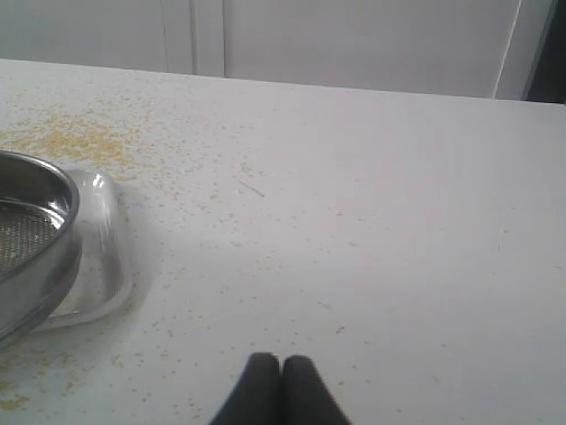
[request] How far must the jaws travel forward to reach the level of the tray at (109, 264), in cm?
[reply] 26.9 centimeters along the approach axis.
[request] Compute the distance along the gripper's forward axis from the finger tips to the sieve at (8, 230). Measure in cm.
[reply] Something like 28.8 centimeters.
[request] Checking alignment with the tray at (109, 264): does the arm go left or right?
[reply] Should be left.
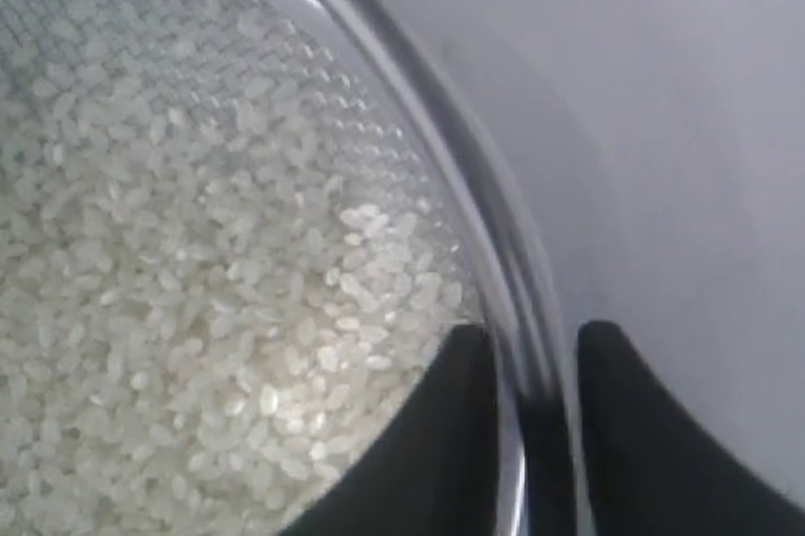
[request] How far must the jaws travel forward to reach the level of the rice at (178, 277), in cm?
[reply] 2.8 centimeters along the approach axis.
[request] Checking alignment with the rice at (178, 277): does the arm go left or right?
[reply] Should be left.
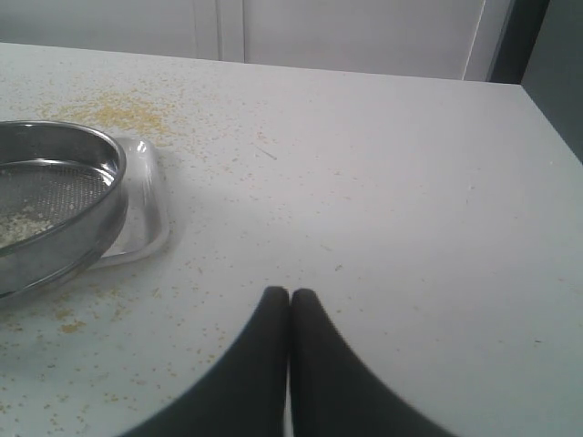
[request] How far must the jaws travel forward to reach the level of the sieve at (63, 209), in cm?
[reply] 25.9 centimeters along the approach axis.
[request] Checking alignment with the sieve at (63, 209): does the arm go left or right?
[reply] Should be left.
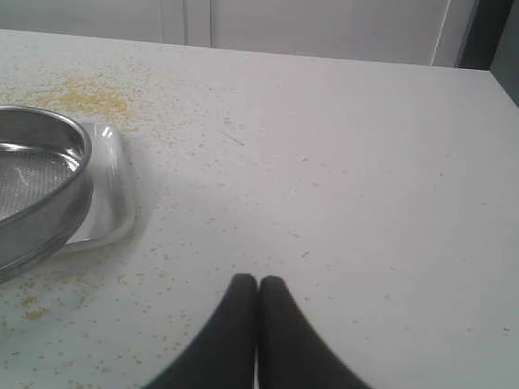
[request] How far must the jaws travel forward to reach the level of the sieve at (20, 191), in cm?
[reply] 26.4 centimeters along the approach axis.
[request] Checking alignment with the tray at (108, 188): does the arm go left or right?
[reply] Should be left.
